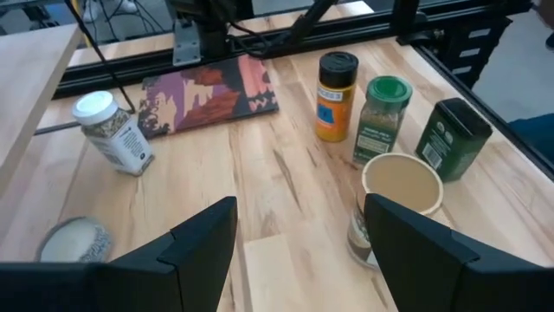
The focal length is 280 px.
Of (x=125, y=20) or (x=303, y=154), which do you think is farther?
(x=125, y=20)

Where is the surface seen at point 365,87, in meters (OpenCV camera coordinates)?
(0.141, -0.117, 0.458)

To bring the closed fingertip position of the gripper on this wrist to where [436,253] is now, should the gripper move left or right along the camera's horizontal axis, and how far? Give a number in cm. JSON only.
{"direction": "right", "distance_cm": 2.7}

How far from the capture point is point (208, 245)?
0.240 ft

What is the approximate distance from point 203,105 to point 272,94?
0.360 feet

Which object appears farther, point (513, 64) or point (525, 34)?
point (525, 34)

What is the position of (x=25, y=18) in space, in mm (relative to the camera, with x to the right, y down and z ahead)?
(-2003, -1107, 2198)

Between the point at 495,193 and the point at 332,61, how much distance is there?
0.785 feet

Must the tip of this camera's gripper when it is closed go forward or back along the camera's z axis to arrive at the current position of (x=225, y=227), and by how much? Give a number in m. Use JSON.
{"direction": "back", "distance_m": 0.023}

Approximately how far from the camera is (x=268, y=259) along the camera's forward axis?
0.289 m

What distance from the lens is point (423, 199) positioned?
0.658ft

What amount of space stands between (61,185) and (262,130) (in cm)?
28.1

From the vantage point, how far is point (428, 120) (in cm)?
32.4

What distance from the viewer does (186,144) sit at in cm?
40.3

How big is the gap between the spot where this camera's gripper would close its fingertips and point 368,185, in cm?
11.7

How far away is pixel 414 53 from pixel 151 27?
2.392 meters

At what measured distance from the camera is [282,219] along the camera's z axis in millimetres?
316

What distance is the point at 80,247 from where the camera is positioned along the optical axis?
10.90 inches

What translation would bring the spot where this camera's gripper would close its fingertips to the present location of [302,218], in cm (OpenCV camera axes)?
(1.6, 4.8, 20.5)

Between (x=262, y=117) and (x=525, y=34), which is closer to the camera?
(x=262, y=117)

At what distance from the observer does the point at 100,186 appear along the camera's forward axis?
1.199 feet

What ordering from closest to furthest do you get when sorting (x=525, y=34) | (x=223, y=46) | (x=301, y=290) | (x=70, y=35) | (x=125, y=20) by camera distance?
(x=301, y=290) < (x=70, y=35) < (x=223, y=46) < (x=525, y=34) < (x=125, y=20)

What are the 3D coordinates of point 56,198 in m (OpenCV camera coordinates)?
(-0.288, 0.050, 0.359)

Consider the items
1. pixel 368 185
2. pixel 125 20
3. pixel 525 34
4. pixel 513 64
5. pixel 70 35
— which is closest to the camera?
pixel 368 185

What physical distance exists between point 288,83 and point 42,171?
38.8cm

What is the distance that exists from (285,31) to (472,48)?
40.2 centimetres

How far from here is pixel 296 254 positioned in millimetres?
290
